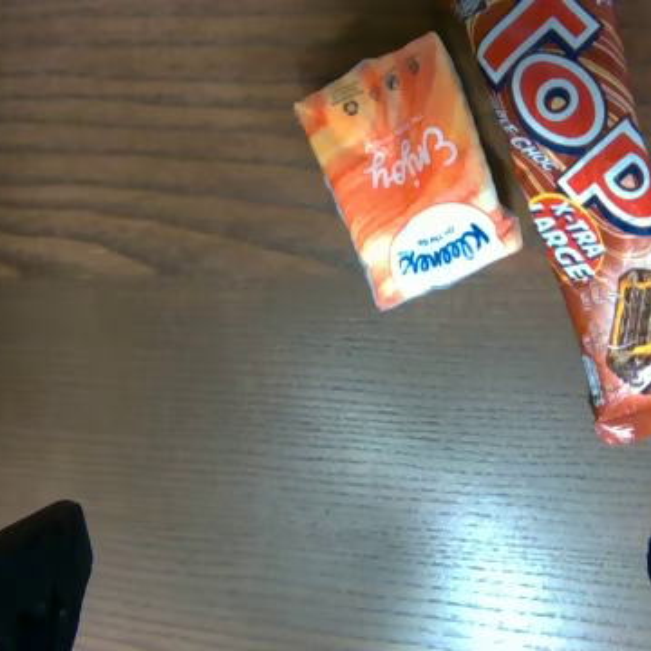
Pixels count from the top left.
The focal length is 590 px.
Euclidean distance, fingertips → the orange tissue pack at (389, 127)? Approx. 131 mm
